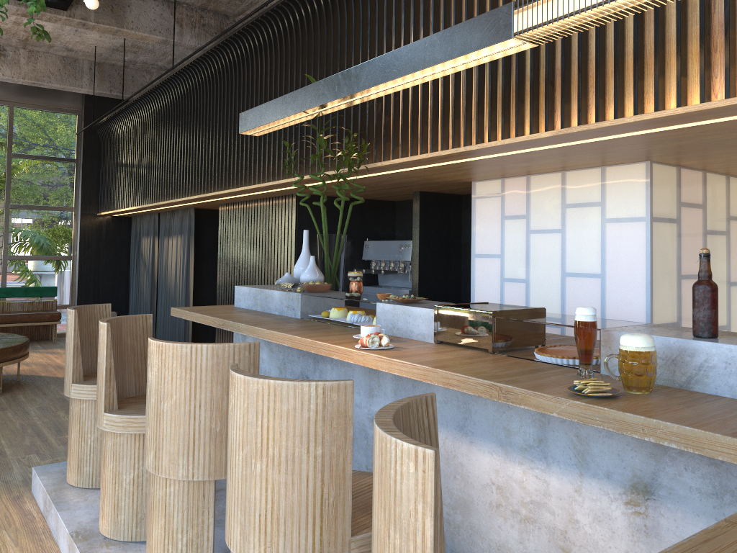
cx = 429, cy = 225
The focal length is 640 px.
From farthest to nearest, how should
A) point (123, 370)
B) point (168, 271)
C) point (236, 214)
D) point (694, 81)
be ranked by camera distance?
point (168, 271) → point (236, 214) → point (123, 370) → point (694, 81)

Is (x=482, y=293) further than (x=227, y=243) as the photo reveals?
No

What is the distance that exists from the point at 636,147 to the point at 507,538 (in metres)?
2.03

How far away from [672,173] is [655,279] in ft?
2.27

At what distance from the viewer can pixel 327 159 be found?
491 centimetres

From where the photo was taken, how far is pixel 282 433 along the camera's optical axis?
1646 mm

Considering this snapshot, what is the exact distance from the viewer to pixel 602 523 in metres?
2.14

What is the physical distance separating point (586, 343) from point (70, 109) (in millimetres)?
11021

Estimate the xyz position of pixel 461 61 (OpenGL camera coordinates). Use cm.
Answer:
(14, 73, -286)

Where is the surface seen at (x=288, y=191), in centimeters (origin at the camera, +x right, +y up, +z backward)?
(-134, 33, -608)

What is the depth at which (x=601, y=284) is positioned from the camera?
4114mm

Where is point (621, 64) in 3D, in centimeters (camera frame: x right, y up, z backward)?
(86, 72, -288)

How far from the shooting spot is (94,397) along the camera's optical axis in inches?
136

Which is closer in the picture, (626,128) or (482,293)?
(626,128)

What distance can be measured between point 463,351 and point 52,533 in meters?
2.38

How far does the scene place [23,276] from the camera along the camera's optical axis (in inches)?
404

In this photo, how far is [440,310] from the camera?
2815mm

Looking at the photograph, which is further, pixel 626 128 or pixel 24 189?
pixel 24 189

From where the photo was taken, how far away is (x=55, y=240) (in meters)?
10.6

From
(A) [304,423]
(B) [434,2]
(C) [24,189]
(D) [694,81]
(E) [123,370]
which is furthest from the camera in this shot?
(C) [24,189]

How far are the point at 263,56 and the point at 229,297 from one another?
3.04 meters

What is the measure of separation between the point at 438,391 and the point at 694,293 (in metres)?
1.26

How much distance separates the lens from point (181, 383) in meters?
2.28
